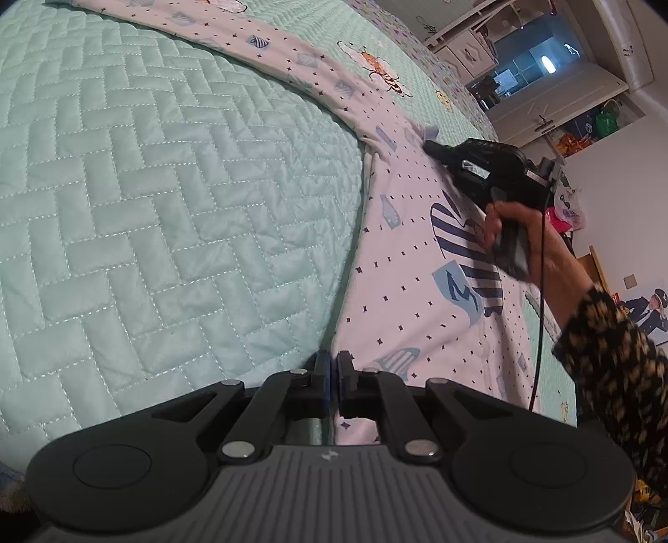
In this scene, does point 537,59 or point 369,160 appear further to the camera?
point 537,59

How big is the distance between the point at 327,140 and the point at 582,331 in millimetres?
318

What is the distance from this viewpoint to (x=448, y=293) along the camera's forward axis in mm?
262

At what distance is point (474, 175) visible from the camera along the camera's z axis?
36.7 centimetres

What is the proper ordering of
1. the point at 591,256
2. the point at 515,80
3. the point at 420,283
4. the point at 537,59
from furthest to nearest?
the point at 515,80
the point at 537,59
the point at 591,256
the point at 420,283

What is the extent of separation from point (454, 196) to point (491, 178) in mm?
56

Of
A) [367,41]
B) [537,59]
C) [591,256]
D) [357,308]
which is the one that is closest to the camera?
[357,308]

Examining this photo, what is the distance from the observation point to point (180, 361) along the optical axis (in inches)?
4.28

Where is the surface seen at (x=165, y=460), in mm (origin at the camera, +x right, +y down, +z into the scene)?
(-36, 40, 54)

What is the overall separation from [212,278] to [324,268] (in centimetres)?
6.9

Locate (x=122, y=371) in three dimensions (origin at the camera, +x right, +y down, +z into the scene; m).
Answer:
(-0.075, 0.032, 0.092)

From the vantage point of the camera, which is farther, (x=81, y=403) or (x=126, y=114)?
(x=126, y=114)

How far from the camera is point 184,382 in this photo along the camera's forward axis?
0.349 feet

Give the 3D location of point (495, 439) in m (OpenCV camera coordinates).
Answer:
(0.041, 0.038, 0.061)

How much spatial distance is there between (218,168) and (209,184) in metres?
0.013

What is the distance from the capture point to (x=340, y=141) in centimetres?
24.2

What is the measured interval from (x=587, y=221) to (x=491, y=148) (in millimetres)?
2152

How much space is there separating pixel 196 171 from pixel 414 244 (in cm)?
17.9

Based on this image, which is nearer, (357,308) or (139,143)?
(139,143)

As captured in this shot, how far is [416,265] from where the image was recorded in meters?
0.240

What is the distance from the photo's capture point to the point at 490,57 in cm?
168.1

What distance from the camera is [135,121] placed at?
0.126m

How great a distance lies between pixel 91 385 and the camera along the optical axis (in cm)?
8.1
